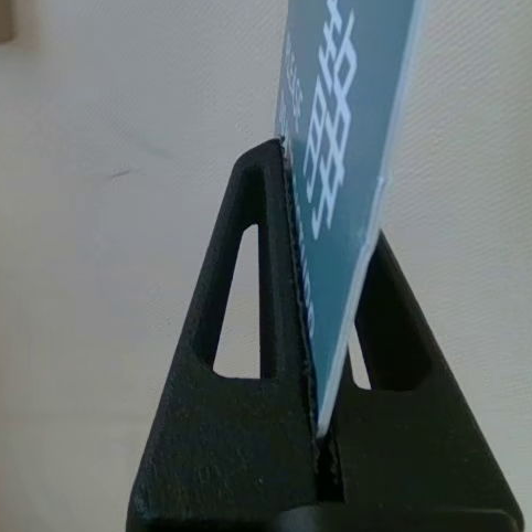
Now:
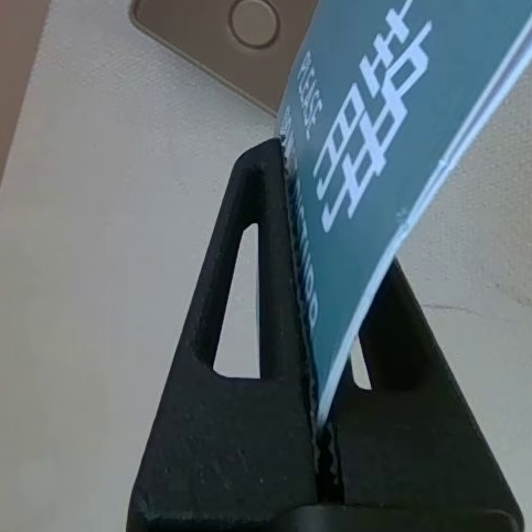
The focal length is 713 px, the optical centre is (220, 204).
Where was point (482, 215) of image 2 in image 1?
[89, 78]
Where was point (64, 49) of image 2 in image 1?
out of view
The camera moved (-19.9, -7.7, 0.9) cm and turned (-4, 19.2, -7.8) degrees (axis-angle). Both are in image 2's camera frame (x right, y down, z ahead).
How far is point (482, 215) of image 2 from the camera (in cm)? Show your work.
Same point in image 1: (89, 78)
Lens distortion: small
With the camera's turn undone = (89, 78) rotated by (4, -19.2, 7.8) degrees = (-163, -31)
Shift in x = -163 - 482 = -645 px
Pixels from centre = -163 - 220 = -383 px
Depth = (focal length × move right - pixels from centre × move ahead) / shift = (713 × (-19.9) - (-383) × 0.9) / (-645) = (-14188.7 - (-344.7)) / (-645) = -13844 / (-645) = 21.5 cm
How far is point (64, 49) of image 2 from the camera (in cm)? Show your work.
Same point in image 1: out of view, so can't triangulate
Depth ≈ 25.9 cm
